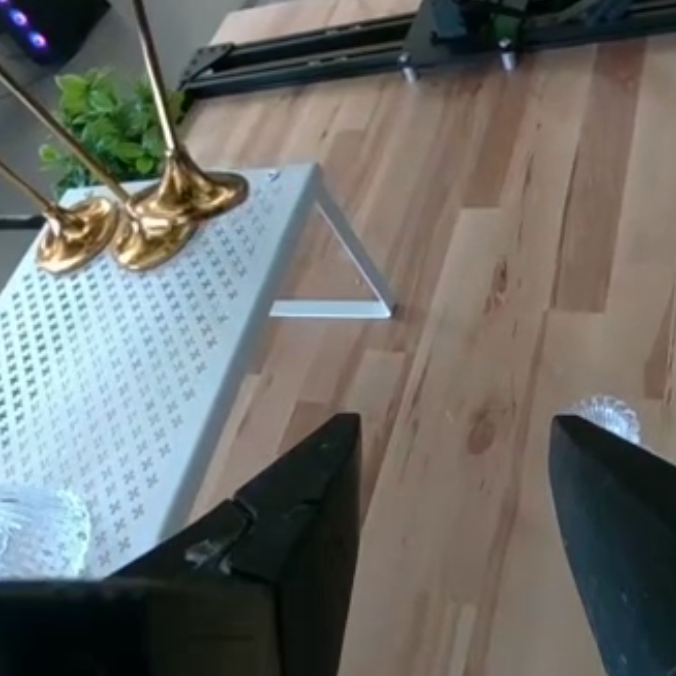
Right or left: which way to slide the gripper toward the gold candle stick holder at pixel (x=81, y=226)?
Going by the photo, left.

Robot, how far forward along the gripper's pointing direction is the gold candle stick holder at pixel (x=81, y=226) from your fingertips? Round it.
Around 36 cm to go.

